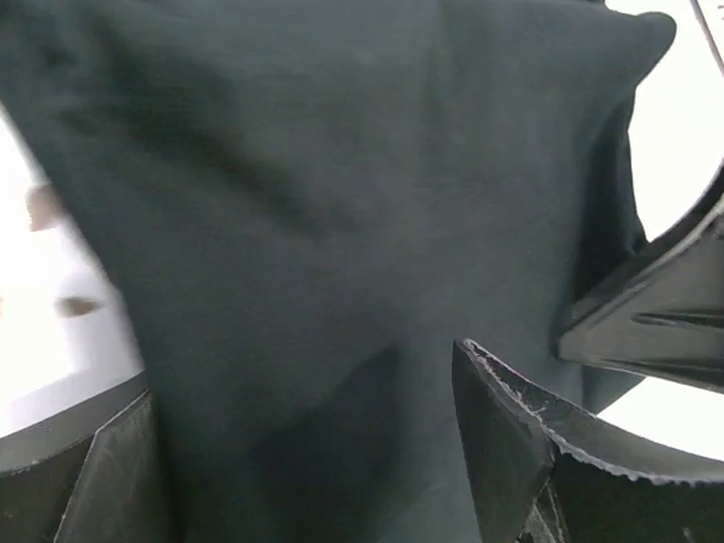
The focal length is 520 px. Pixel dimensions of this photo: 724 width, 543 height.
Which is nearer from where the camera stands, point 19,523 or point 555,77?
point 19,523

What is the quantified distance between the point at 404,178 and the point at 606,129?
0.419 ft

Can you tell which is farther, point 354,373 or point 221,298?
point 354,373

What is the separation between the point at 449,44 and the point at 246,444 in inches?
5.45

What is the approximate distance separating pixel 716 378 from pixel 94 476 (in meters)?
0.21

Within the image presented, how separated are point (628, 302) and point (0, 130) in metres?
0.21

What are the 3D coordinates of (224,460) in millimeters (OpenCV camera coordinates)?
(-36, 50, 137)

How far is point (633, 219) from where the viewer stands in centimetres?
26.0

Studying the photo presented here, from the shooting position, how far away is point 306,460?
6.06 inches

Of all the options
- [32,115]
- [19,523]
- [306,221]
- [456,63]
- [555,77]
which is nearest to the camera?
[19,523]

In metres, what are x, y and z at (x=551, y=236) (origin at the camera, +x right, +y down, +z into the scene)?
(0.083, -0.015, 0.228)

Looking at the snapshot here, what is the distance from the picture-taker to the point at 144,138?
0.406 feet

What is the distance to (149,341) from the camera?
126 mm

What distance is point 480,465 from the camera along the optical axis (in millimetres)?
118

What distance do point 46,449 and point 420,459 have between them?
130 millimetres

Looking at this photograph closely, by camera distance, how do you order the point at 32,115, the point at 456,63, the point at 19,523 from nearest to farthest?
the point at 19,523 < the point at 32,115 < the point at 456,63

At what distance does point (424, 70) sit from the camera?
16.4 centimetres

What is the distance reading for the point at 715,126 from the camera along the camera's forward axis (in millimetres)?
419

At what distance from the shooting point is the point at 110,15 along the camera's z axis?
11.6cm

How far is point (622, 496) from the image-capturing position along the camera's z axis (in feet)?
0.18

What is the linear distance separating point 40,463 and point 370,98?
0.12 meters

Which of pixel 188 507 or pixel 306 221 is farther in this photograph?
pixel 306 221

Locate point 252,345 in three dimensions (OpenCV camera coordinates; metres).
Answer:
(-0.030, 0.020, 0.142)
